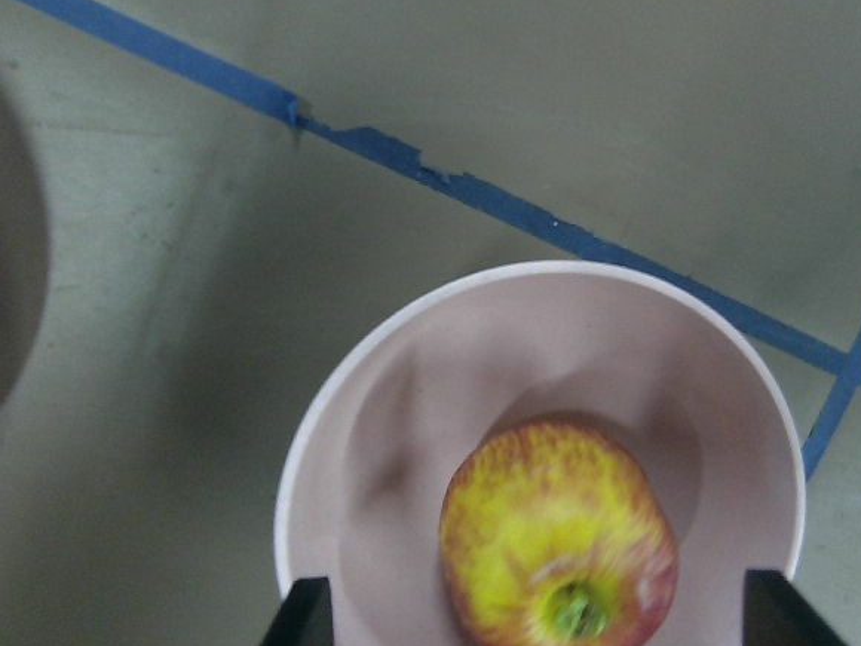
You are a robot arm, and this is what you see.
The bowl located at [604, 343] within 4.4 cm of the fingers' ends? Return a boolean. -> False
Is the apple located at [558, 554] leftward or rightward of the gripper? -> Right.
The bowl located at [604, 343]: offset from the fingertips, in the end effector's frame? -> Right 3.2 cm; up 4.9 cm; forward 8.7 cm.
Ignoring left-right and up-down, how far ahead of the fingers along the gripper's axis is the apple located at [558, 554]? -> 3.4 cm.
